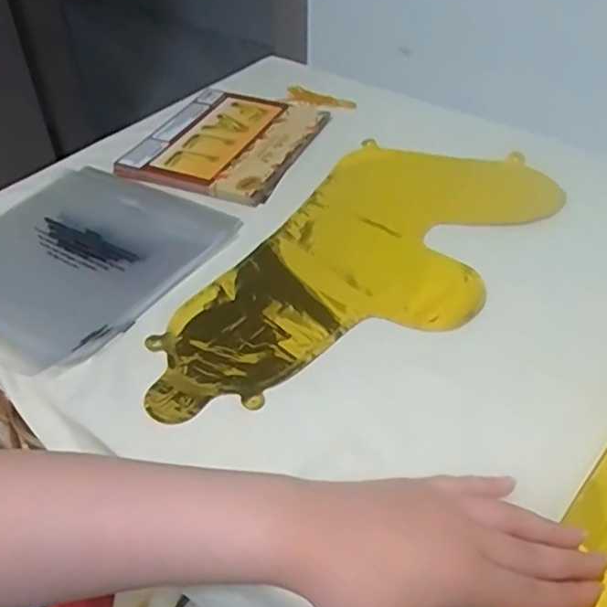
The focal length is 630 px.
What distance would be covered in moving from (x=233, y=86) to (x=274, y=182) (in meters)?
0.32

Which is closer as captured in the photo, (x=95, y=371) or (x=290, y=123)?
(x=95, y=371)

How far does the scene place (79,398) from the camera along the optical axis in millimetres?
430

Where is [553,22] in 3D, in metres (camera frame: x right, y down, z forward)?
(0.432, -0.486, 1.105)

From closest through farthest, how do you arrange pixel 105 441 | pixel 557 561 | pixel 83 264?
pixel 557 561, pixel 105 441, pixel 83 264

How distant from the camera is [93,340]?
0.47 metres

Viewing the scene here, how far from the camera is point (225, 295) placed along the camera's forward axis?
512 millimetres

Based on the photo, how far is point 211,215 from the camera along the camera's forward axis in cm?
59.1

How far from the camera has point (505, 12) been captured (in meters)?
1.08

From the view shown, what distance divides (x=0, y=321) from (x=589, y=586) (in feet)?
1.46

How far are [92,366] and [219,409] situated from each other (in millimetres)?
103

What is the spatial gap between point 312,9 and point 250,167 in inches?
19.65

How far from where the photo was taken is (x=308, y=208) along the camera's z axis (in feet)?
2.00

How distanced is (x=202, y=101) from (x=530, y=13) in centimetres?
65.5

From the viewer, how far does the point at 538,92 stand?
3.739 feet

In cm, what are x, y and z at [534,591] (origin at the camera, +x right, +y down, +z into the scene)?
(11.5, 14.4, 31.4)

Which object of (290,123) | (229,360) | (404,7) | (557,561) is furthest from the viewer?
(404,7)

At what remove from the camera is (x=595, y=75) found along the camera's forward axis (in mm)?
1134

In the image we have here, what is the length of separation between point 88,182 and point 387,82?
0.62 metres

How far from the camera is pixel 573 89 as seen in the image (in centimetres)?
114.0

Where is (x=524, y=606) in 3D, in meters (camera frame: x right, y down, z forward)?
(0.110, 0.150, 0.312)

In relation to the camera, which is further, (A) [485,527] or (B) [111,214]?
(B) [111,214]

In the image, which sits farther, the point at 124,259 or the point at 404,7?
the point at 404,7
